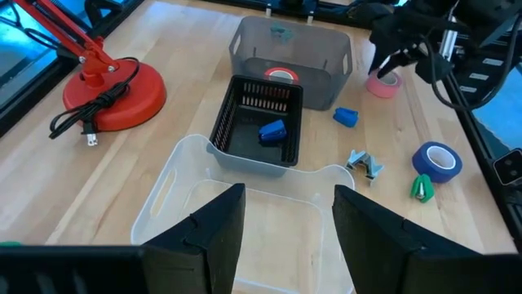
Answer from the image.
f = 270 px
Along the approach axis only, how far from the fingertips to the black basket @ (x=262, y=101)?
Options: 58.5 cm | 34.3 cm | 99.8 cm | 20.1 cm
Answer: 34.3 cm
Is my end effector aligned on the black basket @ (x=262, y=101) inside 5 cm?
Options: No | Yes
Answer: Yes
